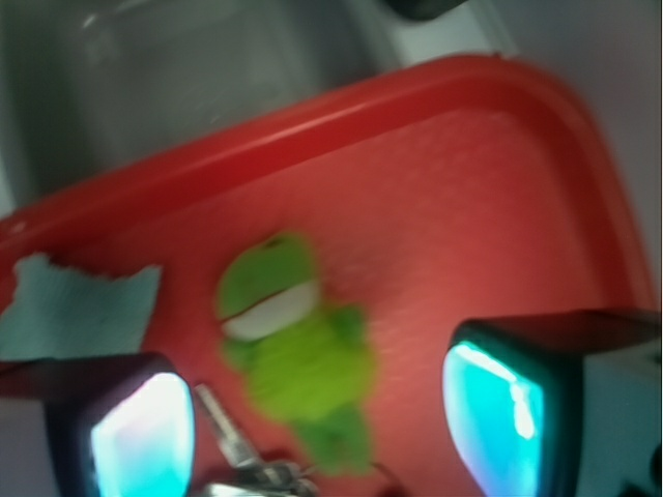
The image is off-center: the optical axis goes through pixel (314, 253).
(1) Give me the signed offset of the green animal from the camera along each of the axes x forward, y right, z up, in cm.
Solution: [13.6, -0.5, -3.9]
